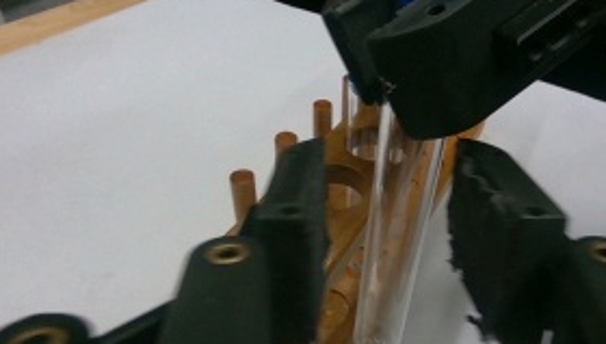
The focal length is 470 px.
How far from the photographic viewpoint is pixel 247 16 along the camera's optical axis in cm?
47.2

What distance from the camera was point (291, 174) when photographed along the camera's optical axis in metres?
0.094

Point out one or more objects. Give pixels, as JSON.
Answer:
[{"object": "clear test tube", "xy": [390, 228]}, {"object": "wooden peg rack", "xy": [323, 120]}]

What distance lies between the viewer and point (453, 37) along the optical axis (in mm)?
72

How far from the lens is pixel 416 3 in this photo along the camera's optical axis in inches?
3.22

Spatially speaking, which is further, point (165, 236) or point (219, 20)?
point (219, 20)

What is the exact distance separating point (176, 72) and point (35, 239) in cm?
17.8

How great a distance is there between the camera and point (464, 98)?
0.254ft

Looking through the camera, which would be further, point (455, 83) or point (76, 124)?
point (76, 124)

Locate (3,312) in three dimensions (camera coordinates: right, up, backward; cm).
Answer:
(-13.3, -6.3, -22.3)

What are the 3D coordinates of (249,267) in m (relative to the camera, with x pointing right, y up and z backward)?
(-0.008, -0.014, -0.071)

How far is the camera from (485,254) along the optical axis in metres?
0.082

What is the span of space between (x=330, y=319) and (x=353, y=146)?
0.078m

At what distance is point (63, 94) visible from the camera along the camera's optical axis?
35.9 centimetres

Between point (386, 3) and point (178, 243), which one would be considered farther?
point (178, 243)

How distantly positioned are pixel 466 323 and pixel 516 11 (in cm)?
17.7

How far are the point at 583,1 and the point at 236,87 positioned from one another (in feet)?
1.025

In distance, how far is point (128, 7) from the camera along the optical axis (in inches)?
20.64
